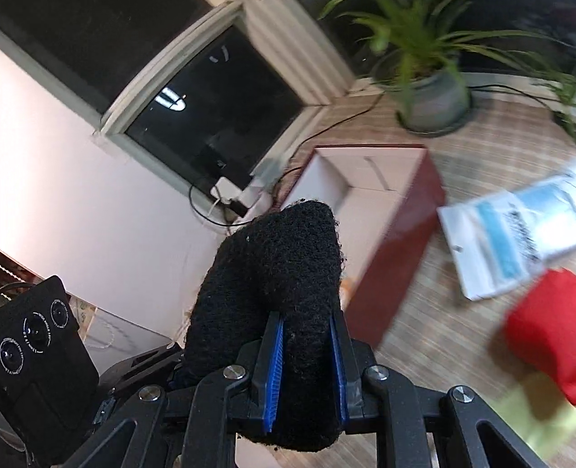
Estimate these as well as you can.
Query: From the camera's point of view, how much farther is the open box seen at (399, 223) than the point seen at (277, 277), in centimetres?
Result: 14.6
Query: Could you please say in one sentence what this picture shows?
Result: A black gripper holds a fuzzy black item above a patterned surface, with an open box, a packet, a red item and a potted plant nearby.
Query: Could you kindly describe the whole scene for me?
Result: The view is tilted and looks across a surface with a striped and floral pattern, where an open box with a dark red side stands near a pale packet and a bright red item. A black gripper in the foreground is grasping something dark and fuzzy. Behind them are a potted plant with long green leaves, some cables, a white wall and dark window panes.
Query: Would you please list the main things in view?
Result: Gripper, fuzzy black item, open box, blue and white packet, red item, potted plant, window.
